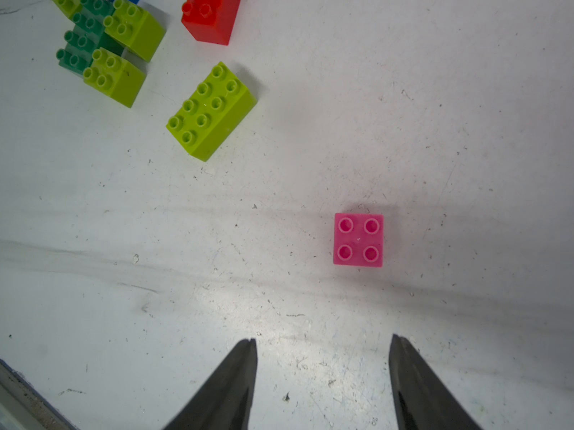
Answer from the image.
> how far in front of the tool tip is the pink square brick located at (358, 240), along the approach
Roughly 7.1 cm
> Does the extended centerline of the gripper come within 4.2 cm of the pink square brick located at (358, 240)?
Yep
